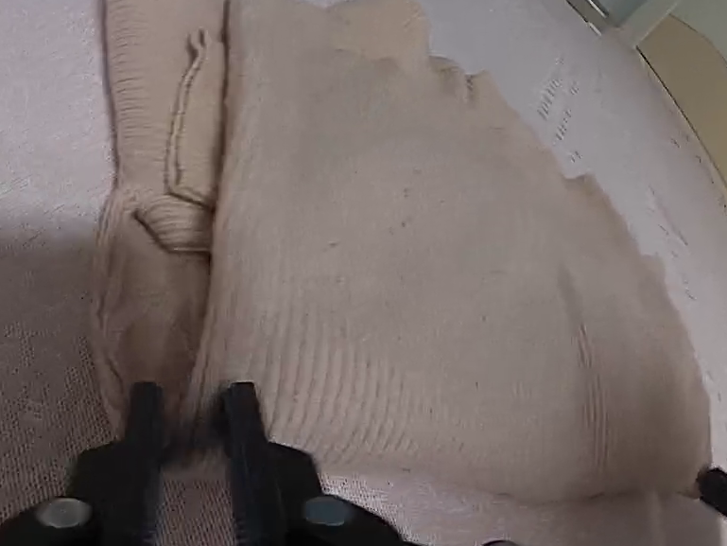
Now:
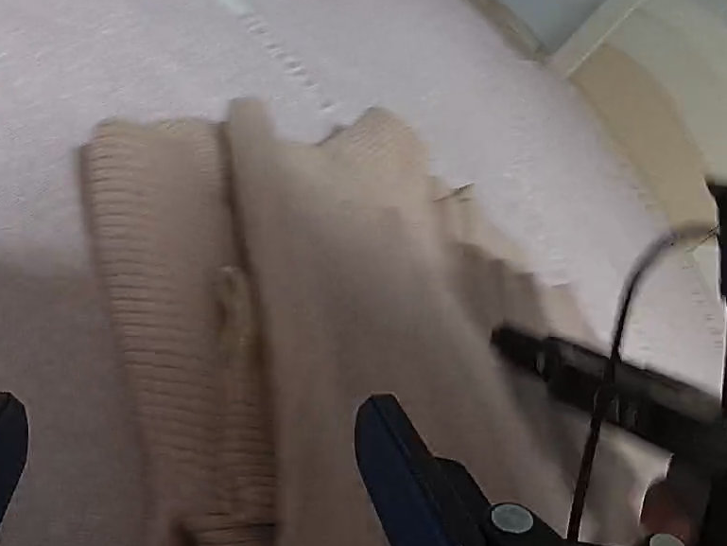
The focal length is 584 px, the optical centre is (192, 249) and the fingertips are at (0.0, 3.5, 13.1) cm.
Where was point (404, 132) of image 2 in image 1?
[408, 3]
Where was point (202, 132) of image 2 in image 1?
out of view
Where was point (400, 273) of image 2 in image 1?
[382, 92]
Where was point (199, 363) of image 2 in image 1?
[169, 88]
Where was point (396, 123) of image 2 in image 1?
out of view
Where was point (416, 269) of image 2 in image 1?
[401, 95]
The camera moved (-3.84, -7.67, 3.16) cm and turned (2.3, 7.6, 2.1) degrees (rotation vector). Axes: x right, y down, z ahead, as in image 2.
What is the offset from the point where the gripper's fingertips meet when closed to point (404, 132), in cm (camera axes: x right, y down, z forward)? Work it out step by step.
In image 1: (408, 3)
Lens distortion: too large to triangulate
Estimated depth: about 30.5 cm
Right of the camera: about 11.8 cm
Down from the camera: about -6.5 cm
Offset = (right, down, depth) - fingertips = (11.8, -6.5, 30.5) - (0.0, 3.5, 13.1) = (11.8, -10.0, 17.4) cm
Would the fingertips close on that exact spot? no
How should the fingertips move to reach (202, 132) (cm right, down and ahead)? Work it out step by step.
In image 1: out of view, so can't triangulate
Estimated depth: about 23.9 cm
Right of the camera = (x - centre x) * depth / focal length = (202 - 192) * 23.9 / 584 = 0.4 cm
Down from the camera = (y - centre y) * depth / focal length = (132 - 249) * 23.9 / 584 = -4.8 cm
Offset = (right, down, depth) - fingertips = (0.4, -4.8, 23.9) - (0.0, 3.5, 13.1) = (0.4, -8.3, 10.8) cm
Would the fingertips close on that exact spot? no
